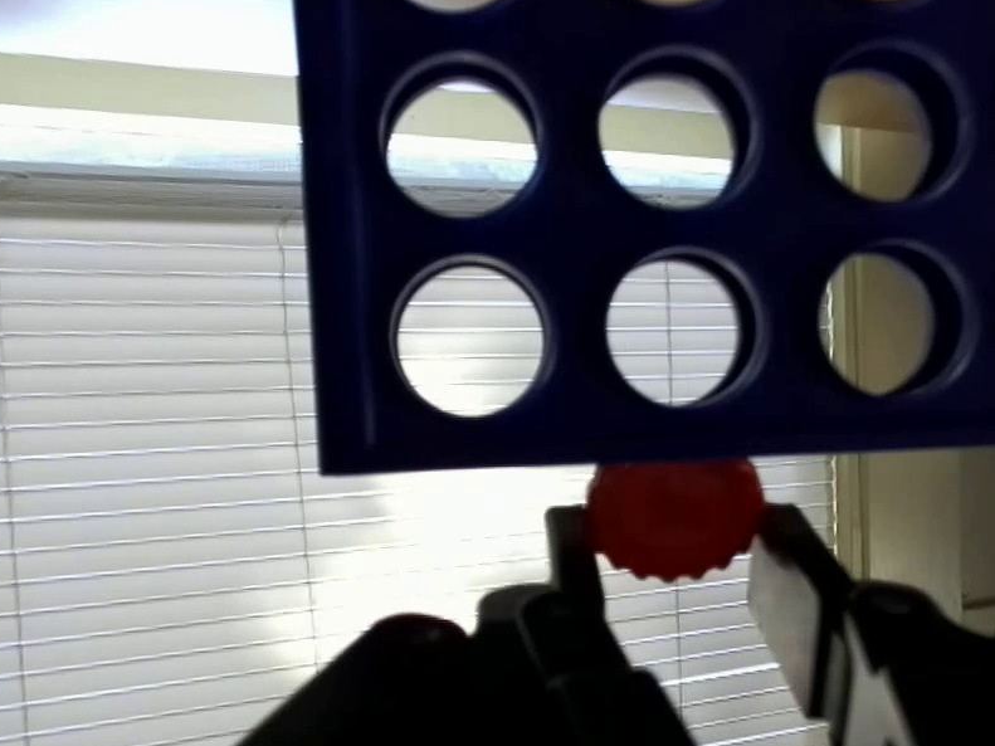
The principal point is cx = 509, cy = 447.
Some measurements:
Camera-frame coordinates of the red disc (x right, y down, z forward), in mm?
(27, 9, 153)
